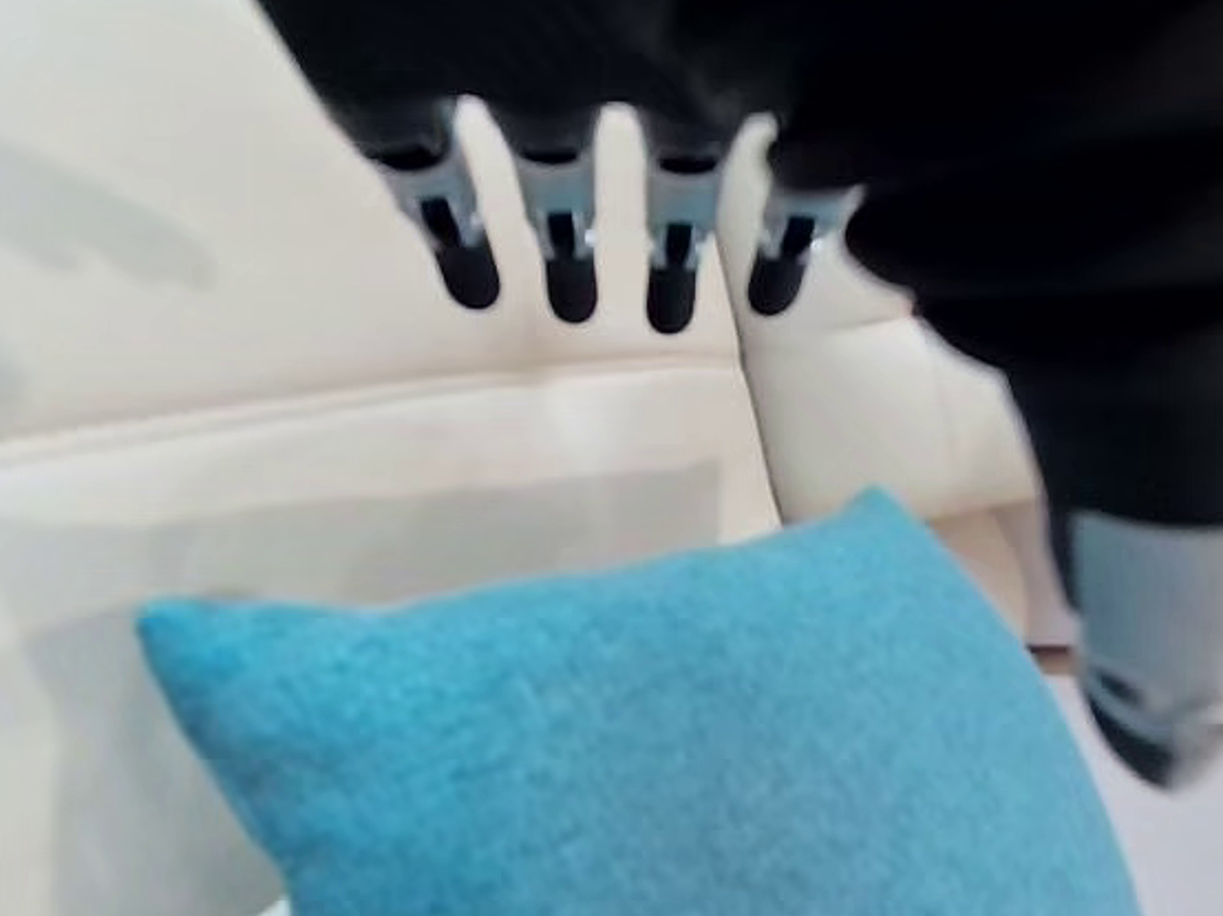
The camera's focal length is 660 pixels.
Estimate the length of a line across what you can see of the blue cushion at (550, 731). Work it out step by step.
Physical size ≈ 22.1 cm
Opposite edges: (184, 731), (1069, 731)
Size in pixels = 1069 - 184 = 885 px
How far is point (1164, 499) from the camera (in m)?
0.089
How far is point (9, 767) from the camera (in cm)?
18.4
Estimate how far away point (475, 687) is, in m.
0.127
